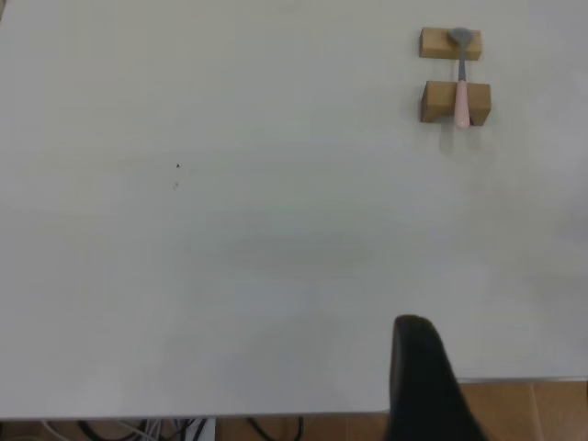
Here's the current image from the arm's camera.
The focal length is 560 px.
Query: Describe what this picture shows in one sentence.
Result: A spoon with a pink handle and a grey end rests across two brown wooden blocks on a mostly bare white tabletop, with a dark gripper part at the bottom and cables visible below the table's edge.
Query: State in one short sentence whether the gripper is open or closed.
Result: I can't tell, as only one dark finger-like part is clearly visible.
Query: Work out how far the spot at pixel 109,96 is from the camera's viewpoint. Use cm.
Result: 59.6
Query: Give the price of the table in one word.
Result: Unknown
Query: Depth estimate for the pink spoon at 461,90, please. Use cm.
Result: 53.9
